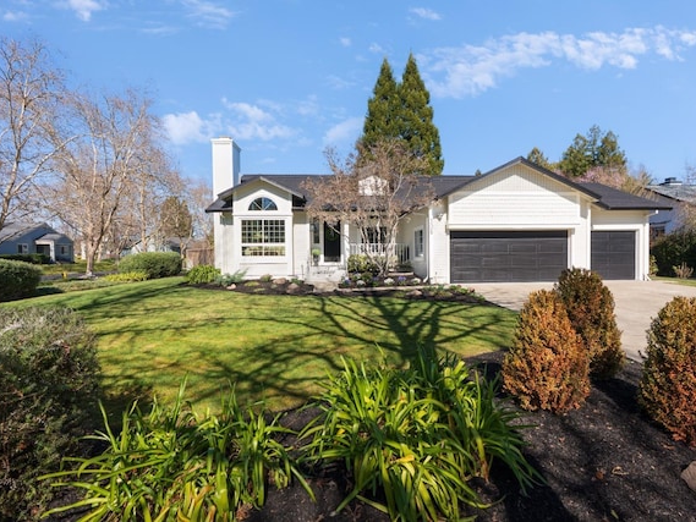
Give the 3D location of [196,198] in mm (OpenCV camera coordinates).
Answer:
(-16612, -6849, 41832)

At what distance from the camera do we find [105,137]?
23.3m

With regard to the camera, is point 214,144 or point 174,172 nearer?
point 214,144

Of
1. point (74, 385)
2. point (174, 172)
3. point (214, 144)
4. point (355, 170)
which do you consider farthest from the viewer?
point (174, 172)

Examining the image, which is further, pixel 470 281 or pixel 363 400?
pixel 470 281

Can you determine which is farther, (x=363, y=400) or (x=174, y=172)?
(x=174, y=172)

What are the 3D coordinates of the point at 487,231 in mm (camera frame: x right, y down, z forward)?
(5737, -1210, 15427)

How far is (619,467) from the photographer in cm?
252

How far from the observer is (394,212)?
13.9 m

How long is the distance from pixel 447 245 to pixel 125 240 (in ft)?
118

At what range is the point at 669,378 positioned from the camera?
2877 millimetres

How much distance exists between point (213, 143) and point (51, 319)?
17.9 meters

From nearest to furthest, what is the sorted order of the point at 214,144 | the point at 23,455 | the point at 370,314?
the point at 23,455
the point at 370,314
the point at 214,144

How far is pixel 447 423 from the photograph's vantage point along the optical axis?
269cm

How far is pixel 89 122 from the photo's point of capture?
23.3 metres

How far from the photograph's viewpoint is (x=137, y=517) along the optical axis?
2.22 metres

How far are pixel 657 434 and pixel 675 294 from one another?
11454 mm

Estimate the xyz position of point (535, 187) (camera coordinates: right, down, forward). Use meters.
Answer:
(7.52, -2.95, 15.04)

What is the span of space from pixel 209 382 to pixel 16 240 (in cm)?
5802

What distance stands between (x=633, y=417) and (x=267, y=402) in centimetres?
327

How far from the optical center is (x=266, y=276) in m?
14.6

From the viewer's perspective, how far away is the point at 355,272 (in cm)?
1609

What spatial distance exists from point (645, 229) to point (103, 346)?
1929 centimetres
